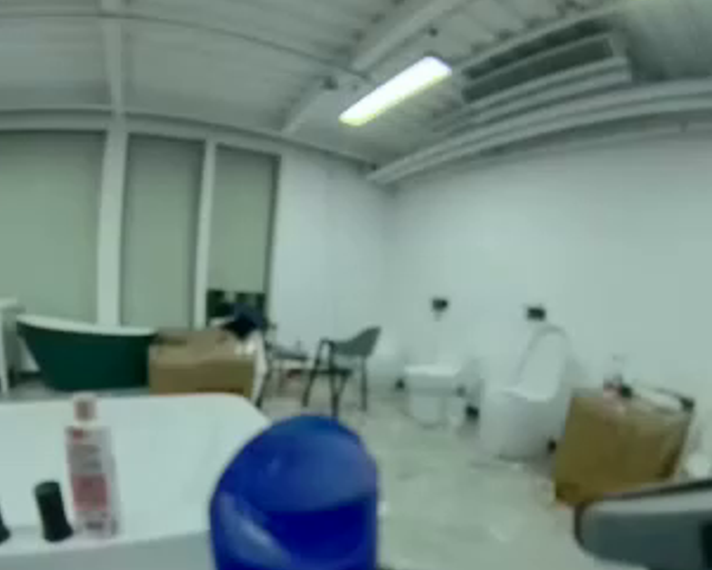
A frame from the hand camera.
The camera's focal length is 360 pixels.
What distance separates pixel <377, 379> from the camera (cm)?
393 centimeters.
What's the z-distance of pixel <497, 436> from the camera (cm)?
237 centimeters.
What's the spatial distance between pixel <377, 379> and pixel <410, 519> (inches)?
99 inches.
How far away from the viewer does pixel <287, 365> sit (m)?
3.90 meters.
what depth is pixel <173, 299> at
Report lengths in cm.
368 centimeters.
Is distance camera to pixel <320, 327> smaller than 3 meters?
No.
